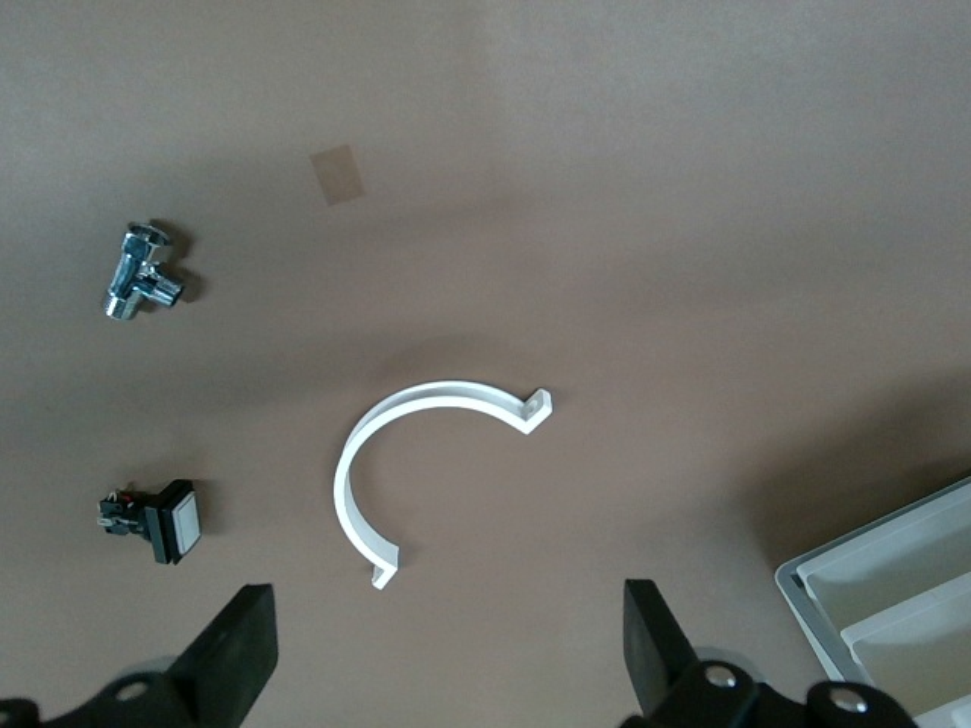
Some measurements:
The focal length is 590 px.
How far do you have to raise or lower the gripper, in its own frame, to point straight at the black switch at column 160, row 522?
down 0.061 m

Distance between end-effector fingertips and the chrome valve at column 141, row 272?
0.287 m

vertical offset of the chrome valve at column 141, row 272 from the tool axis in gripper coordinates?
up 0.104 m

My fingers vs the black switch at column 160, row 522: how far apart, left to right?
left 0.214 m

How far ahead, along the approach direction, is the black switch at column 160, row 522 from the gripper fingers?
0.226 m

